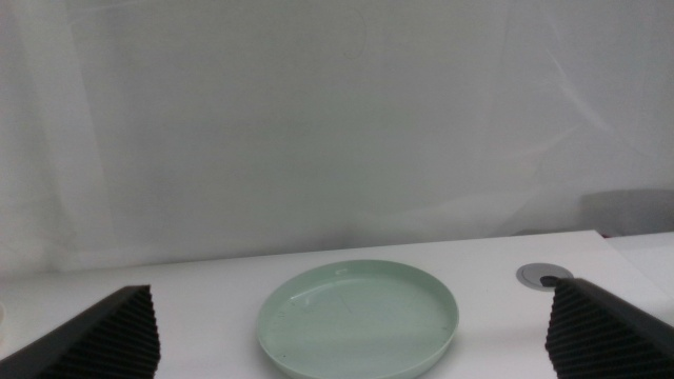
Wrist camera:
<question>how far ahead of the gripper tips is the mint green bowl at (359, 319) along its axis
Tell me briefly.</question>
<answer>284 mm ahead.</answer>
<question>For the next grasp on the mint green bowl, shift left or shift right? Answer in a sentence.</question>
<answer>For the mint green bowl, it's right.</answer>
